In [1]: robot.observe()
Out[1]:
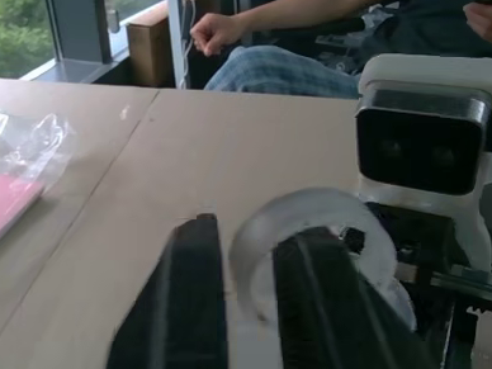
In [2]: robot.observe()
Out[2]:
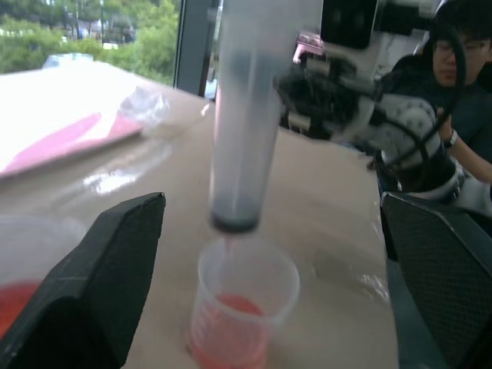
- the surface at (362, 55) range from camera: 21.7cm
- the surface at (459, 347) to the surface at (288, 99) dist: 18.0cm
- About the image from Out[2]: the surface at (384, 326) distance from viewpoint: 29.9cm
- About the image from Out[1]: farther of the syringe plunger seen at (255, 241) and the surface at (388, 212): the surface at (388, 212)
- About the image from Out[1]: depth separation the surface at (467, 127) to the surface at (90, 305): 20.1cm
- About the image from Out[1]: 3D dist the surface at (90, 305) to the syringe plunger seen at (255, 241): 29.7cm
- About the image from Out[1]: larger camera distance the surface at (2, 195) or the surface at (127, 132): the surface at (127, 132)
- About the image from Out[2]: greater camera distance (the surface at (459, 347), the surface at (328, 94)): the surface at (328, 94)
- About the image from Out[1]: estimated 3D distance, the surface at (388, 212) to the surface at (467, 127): 4.6cm
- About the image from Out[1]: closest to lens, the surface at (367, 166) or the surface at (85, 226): the surface at (367, 166)
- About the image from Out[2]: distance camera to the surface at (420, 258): 7.9cm
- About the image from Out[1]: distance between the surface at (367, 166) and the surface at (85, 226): 31.6cm
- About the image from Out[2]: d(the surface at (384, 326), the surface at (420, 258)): 26.8cm
